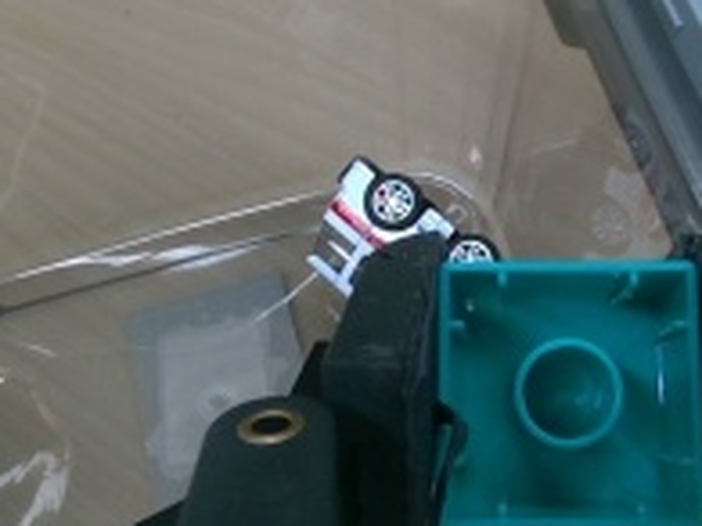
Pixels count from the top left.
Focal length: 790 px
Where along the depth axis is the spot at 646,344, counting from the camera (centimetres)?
It's about 8.8 cm away.

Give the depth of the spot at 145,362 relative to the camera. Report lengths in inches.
I'd say 10.3 in.

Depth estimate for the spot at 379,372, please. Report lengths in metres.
The spot at 379,372 sits about 0.073 m away.

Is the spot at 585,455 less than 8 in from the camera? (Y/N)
Y

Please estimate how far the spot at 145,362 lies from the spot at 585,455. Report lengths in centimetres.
approx 19.7 cm

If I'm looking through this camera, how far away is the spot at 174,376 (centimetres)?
Roughly 25.9 cm from the viewpoint.

